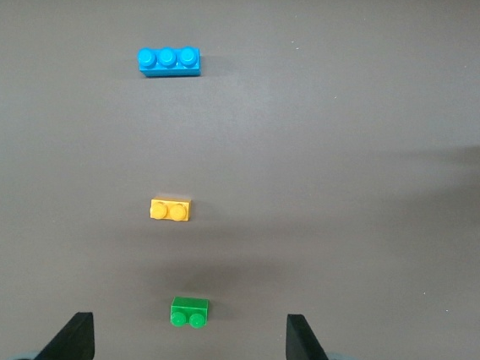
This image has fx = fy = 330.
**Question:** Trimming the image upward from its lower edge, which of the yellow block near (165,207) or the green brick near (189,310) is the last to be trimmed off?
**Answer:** the yellow block

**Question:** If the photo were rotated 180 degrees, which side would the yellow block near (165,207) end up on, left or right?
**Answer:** right

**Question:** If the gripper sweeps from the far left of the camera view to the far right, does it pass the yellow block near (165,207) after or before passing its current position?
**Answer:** before

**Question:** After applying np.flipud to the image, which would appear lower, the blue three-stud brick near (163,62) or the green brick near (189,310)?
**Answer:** the blue three-stud brick

